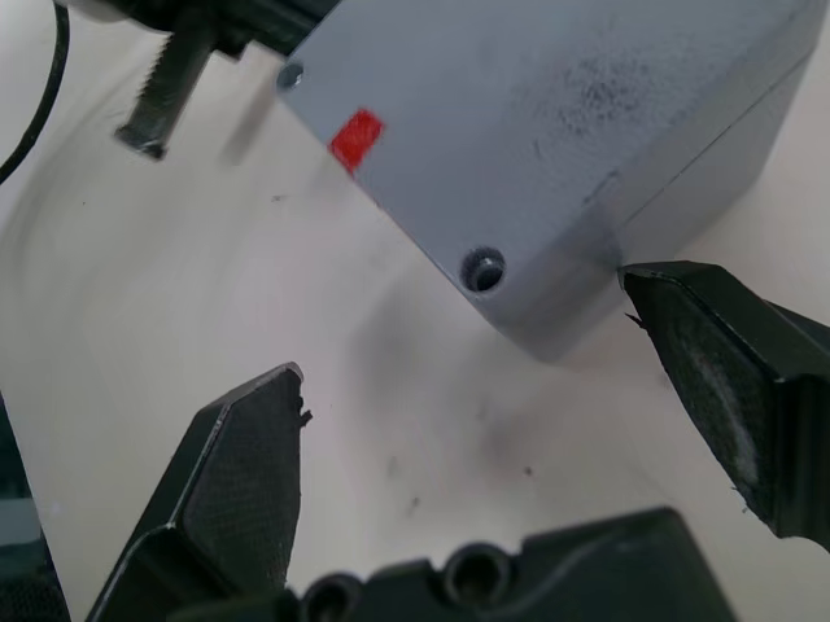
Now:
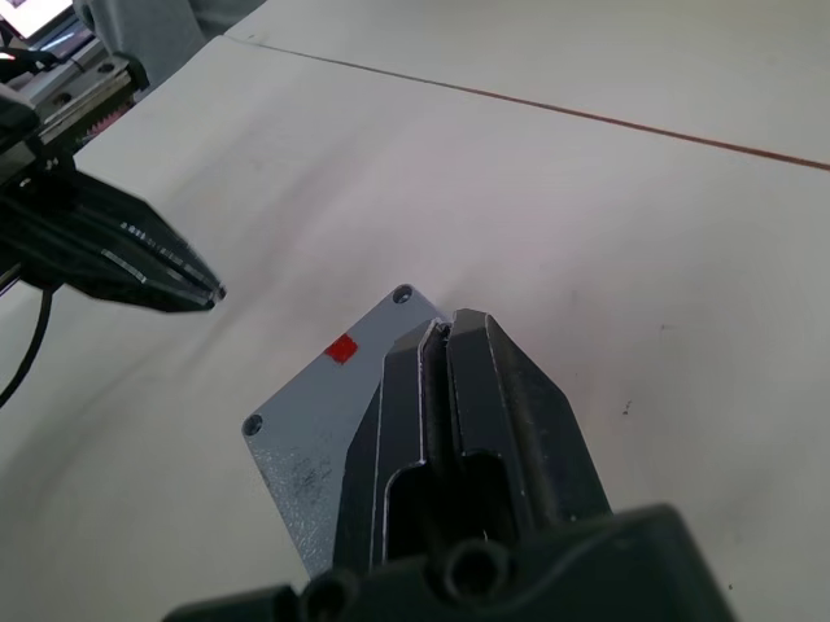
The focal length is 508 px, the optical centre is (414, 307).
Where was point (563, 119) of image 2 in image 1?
out of view
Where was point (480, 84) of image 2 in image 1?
out of view
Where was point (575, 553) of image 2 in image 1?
on the gripper
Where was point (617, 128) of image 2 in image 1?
out of view
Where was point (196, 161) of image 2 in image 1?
out of view
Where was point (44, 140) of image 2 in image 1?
out of view
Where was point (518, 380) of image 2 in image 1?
on the gripper
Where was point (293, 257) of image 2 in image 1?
out of view
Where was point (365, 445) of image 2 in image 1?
on the gripper
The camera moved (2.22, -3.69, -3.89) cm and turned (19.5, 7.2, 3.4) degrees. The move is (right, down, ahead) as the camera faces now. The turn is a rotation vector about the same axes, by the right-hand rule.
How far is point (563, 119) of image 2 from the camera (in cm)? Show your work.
Match in image 1: out of view, so can't triangulate
Depth by eye ≈ 29.2 cm
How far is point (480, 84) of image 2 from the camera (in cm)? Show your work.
Match in image 1: out of view, so can't triangulate
Depth by eye ≈ 33.9 cm
